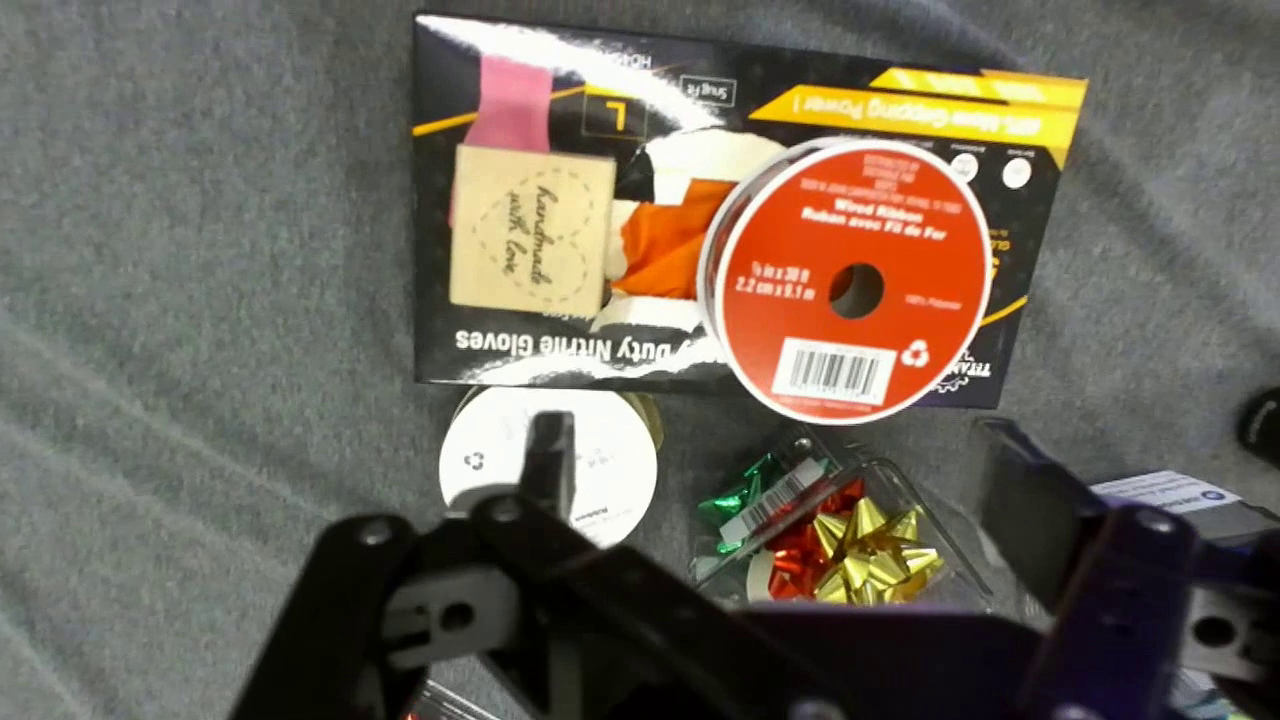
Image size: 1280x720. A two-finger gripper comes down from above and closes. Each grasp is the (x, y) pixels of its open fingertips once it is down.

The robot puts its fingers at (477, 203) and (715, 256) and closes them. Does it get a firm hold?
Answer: No

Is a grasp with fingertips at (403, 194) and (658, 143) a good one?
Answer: Yes

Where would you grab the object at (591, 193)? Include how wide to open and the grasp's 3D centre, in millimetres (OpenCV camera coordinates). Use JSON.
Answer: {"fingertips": [[427, 215], [636, 235]], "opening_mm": 73, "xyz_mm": [-38, -49, 259]}

